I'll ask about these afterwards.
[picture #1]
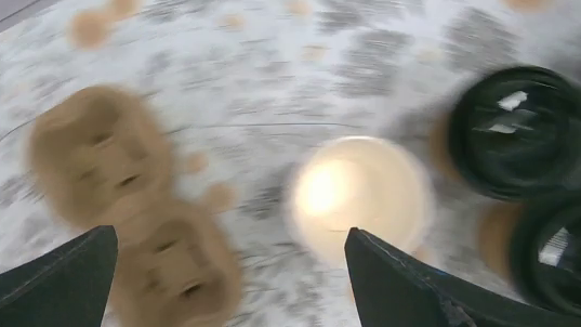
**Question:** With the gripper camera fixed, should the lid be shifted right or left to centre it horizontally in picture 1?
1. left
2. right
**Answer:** 1

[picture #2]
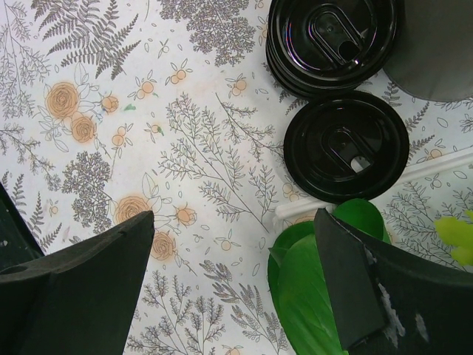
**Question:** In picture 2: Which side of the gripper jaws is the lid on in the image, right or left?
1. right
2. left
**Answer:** 1

